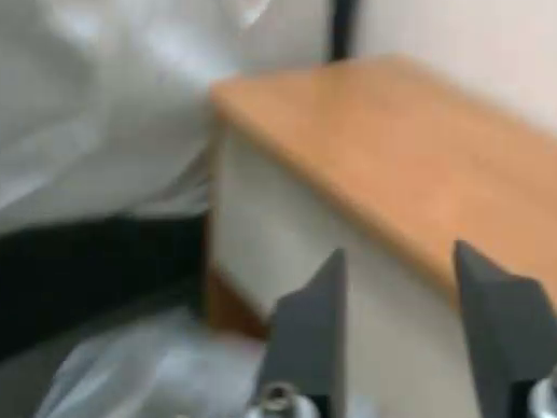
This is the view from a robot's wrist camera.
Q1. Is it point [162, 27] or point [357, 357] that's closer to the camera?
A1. Of point [162, 27] and point [357, 357], nearest the camera position is point [357, 357].

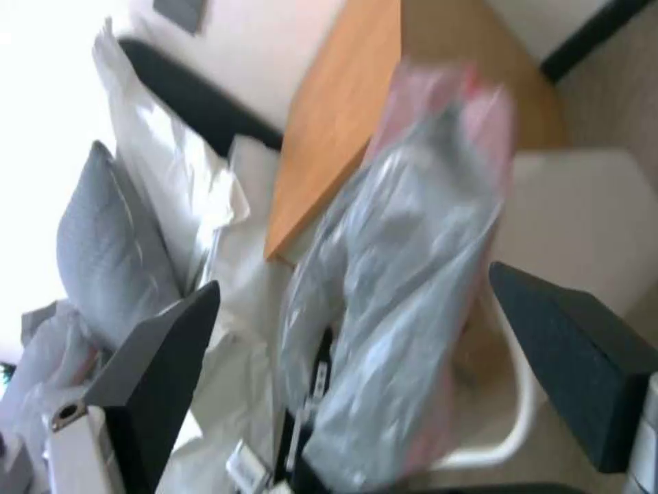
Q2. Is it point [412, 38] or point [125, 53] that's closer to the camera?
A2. Of point [412, 38] and point [125, 53], nearest the camera position is point [412, 38].

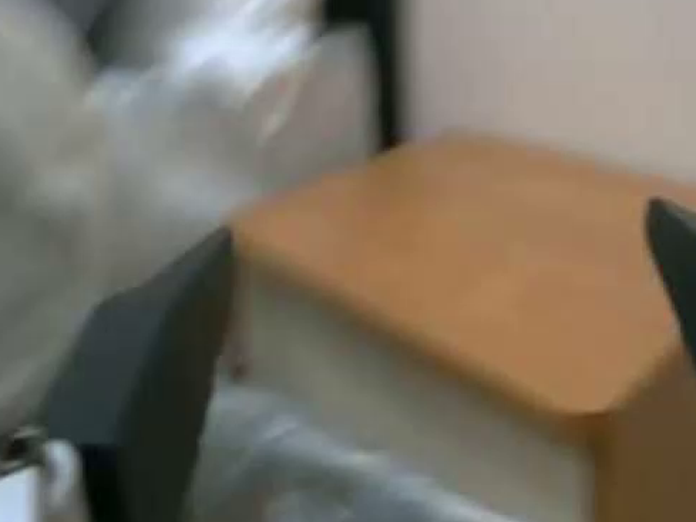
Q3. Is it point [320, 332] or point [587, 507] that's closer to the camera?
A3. Of point [320, 332] and point [587, 507], nearest the camera position is point [587, 507].

